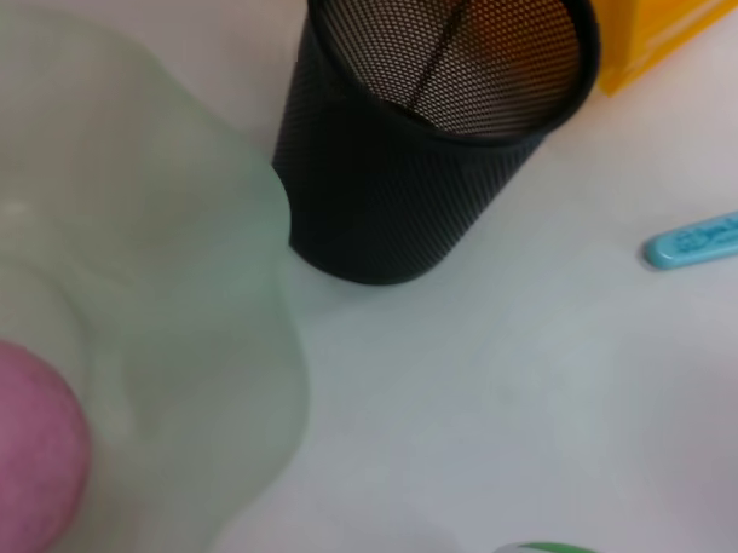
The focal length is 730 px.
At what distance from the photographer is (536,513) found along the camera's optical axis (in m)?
0.263

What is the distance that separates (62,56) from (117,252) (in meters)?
0.066

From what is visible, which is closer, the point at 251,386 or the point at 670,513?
the point at 251,386

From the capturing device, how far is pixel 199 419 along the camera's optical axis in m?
0.228

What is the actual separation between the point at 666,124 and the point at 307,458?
227 millimetres

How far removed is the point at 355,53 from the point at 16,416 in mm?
164

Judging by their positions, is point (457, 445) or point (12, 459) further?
point (457, 445)

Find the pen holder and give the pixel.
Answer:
(434, 117)

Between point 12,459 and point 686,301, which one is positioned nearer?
point 12,459

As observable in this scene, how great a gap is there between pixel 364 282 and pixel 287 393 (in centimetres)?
7.6

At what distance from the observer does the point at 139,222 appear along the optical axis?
0.824 feet

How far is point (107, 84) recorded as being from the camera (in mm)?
237

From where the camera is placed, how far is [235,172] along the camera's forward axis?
0.233m

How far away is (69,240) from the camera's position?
0.844 feet

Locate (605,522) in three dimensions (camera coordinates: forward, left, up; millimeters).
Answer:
(268, -85, -89)

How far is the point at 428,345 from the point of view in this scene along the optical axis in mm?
278

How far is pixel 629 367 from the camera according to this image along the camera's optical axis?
294 mm

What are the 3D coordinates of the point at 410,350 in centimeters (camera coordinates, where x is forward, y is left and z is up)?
(27.5, -1.6, -2.8)
